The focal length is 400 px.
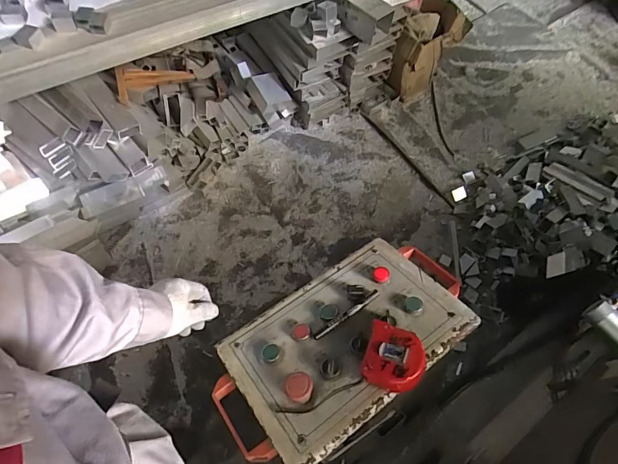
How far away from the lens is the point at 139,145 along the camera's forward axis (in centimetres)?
148.4

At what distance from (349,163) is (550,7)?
149.1 cm

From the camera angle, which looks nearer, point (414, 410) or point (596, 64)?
point (414, 410)

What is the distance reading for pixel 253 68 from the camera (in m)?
1.715

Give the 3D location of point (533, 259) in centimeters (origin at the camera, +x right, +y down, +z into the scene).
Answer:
(78.6, 9.6, 140.4)

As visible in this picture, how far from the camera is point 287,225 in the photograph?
5.034 ft

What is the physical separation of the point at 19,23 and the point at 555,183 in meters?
1.823

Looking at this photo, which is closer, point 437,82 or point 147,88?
point 147,88

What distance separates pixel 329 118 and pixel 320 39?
0.433 m

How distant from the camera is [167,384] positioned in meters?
1.297

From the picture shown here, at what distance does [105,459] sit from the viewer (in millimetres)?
296

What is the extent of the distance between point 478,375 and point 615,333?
2.556 feet

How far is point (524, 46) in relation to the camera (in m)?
2.001

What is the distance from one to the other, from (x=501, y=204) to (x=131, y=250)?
4.605 ft

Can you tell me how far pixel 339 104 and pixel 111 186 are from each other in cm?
92.7

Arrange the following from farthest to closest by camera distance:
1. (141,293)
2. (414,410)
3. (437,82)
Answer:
(437,82) → (414,410) → (141,293)

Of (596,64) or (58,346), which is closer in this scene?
(58,346)

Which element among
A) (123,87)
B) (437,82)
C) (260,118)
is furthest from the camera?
(437,82)

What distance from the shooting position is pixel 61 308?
1.485 feet

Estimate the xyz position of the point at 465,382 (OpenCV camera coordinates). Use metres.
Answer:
(0.486, 0.466, 1.242)

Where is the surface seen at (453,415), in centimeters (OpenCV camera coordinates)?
(42.6, 54.1, 118.6)

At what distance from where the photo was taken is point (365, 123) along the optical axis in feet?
5.717

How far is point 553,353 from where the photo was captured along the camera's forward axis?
1173 millimetres
